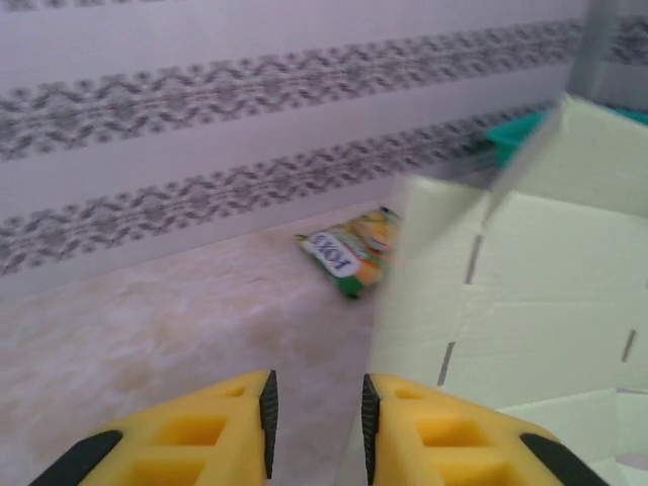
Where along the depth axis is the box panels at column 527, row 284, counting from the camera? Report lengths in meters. approx. 0.182 meters
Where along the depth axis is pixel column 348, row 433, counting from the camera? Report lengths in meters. approx. 0.324 meters
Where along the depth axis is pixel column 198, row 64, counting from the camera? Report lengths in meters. approx. 0.457 meters
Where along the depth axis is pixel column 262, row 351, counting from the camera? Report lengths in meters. approx. 0.402 meters
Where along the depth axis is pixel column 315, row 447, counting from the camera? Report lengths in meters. approx. 0.316 meters
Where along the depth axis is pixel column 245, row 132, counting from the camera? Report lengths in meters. approx. 0.519 meters
